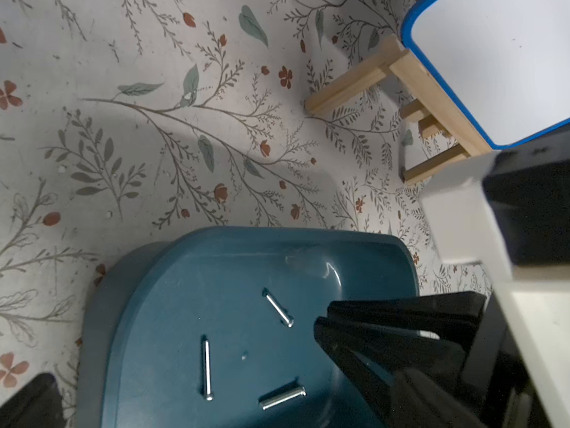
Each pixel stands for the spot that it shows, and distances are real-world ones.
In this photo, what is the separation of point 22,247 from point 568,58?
367 mm

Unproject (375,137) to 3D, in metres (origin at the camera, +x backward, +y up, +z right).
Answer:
(-0.383, 0.076, 0.091)

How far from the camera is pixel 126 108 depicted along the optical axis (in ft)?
0.57

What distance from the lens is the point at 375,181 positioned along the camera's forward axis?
0.38 m

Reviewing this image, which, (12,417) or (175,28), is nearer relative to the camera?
(12,417)

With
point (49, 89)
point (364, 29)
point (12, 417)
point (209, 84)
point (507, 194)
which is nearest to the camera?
point (12, 417)

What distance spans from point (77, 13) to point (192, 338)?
18.1 cm

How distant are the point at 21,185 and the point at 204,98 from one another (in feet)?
0.39

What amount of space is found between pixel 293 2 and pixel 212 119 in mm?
133

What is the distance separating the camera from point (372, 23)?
0.38 metres

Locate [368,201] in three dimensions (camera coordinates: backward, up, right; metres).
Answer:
(-0.371, 0.013, 0.080)

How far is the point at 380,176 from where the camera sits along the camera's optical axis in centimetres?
39.2

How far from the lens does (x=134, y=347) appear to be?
179mm

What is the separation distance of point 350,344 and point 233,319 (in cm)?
7.7

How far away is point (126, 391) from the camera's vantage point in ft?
0.58

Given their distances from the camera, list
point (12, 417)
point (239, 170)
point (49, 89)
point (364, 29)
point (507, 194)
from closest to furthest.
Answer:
point (12, 417) < point (507, 194) < point (49, 89) < point (239, 170) < point (364, 29)

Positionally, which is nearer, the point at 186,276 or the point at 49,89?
the point at 49,89

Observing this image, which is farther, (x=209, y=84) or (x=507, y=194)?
(x=209, y=84)

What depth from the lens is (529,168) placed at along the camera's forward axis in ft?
0.37

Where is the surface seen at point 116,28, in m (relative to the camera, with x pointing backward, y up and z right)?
(-0.170, 0.095, -0.092)

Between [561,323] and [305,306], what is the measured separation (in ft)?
0.58

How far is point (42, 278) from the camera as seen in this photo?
14.6cm

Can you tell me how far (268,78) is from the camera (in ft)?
0.85
